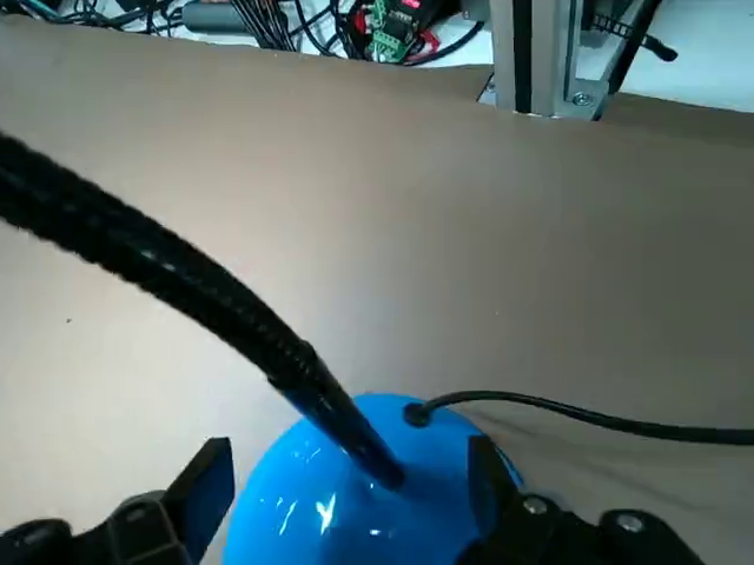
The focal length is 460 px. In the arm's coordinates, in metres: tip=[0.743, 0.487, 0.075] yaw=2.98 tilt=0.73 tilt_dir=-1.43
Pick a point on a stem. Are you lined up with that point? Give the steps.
Stem: at (225, 301)
Where the gripper would land if lowered vertically: (353, 444)
Error right in the image ≈ 0.011 m, after correcting for the viewing angle (in raw pixels, the point is left of the landing spot)
Error up in the image ≈ -0.001 m
Image right, in the arm's axes = (cos(yaw), sin(yaw)) = (cos(2.98), sin(2.98)) = (-0.987, 0.161)
Image up, in the arm's axes = (-sin(yaw), cos(yaw)) = (-0.161, -0.987)
Move = error right × image right + error up × image up = 0.011 × (-0.987, 0.161) + (-0.001) × (-0.161, -0.987) = (-0.011, 0.003) m
Goal = tip + move = (0.743, 0.487) + (-0.011, 0.003) = (0.732, 0.490) m
Distance to move = √((-0.011)² + 0.003²) = 0.011 m
Lined up (within 0.02 m)? 0.011 < 0.02, so yes
